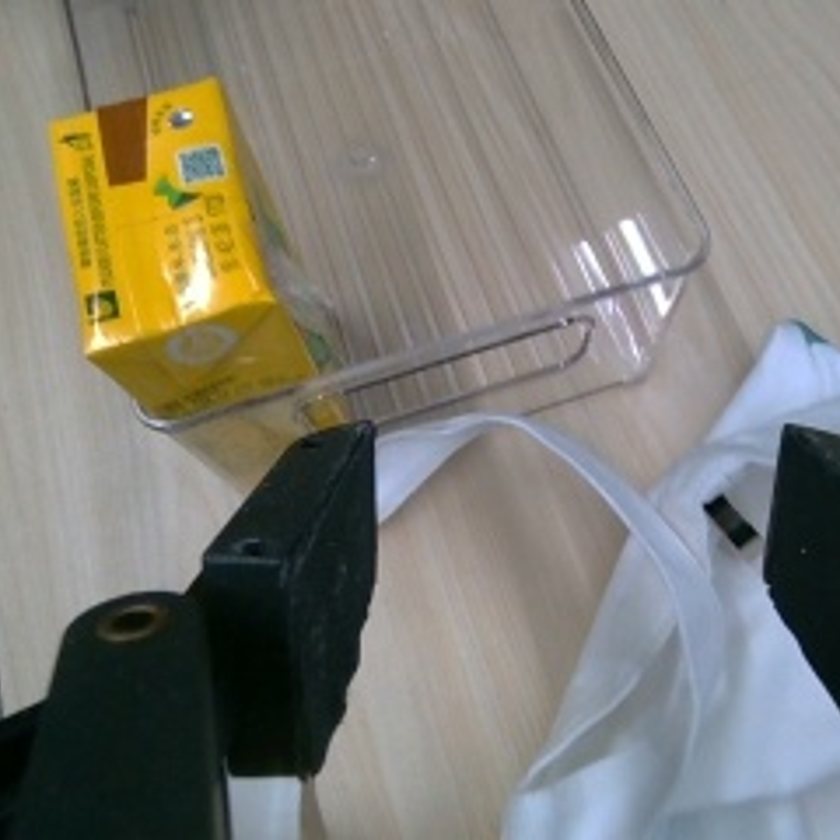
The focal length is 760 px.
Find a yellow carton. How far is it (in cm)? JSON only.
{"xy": [194, 337], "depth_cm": 15.7}
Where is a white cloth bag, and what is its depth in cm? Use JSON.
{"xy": [666, 726], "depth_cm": 18.7}
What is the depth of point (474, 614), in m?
0.24
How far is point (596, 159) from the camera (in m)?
0.30
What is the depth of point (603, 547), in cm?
24.9
